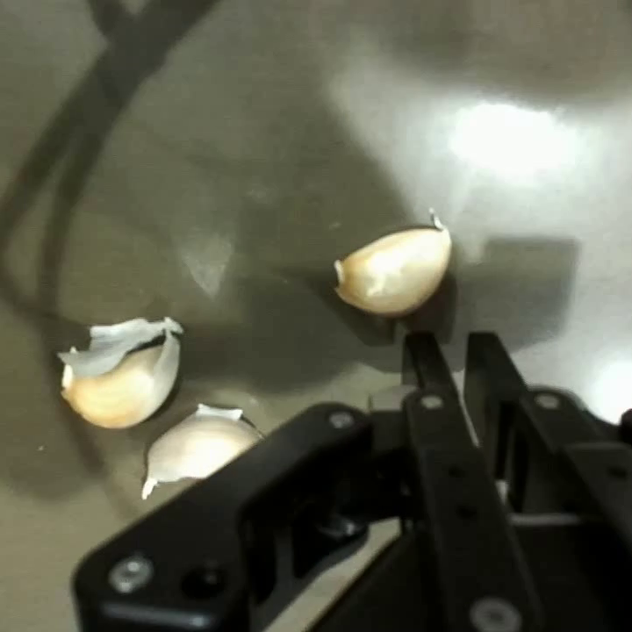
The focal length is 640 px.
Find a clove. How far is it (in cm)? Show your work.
Position in the image: (395, 274)
Opposite edges: (346, 302), (452, 245)
Size in pixels = √((452 - 346)² + (302 - 245)²) = 120 px
Physical size ≈ 3.1 cm
Depth = focal length × physical size / size in pixels = 640 × 3.1 / 120 = 16.5 cm
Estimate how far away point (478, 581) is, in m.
0.074
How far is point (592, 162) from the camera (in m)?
0.163
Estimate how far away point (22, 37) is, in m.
0.148
